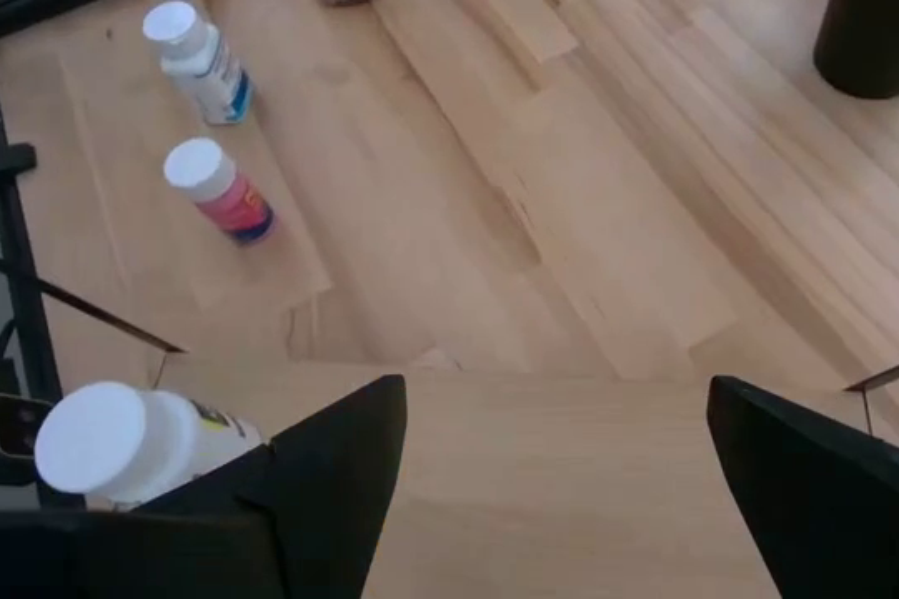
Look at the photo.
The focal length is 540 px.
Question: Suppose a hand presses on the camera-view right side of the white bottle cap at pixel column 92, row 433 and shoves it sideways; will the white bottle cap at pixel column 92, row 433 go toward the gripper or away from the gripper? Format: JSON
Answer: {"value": "away from the gripper"}

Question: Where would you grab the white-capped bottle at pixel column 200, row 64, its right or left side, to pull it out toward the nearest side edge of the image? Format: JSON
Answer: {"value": "left"}

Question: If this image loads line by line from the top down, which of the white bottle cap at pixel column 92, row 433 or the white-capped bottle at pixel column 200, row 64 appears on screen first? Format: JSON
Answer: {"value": "the white-capped bottle"}

